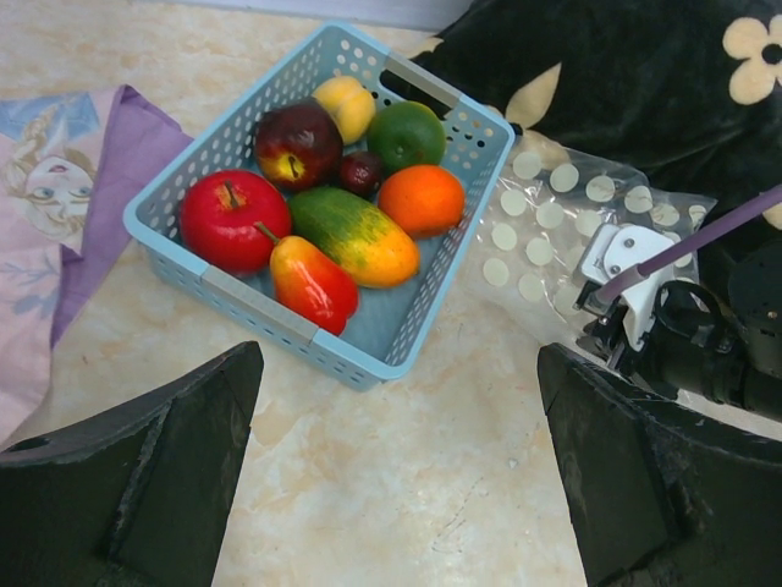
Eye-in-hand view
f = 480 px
Q1. In a mirror-image copy of the picture, is the green fruit at (x=406, y=133) farther left than the red fruit at (x=224, y=208)?
[1] yes
[2] no
A1. [1] yes

Q2. A vertical line sweeps across the photo from right to left. Which does it reach last, the orange toy fruit at (x=422, y=196) or the red fruit at (x=224, y=208)?
[1] the orange toy fruit
[2] the red fruit
A2. [2] the red fruit

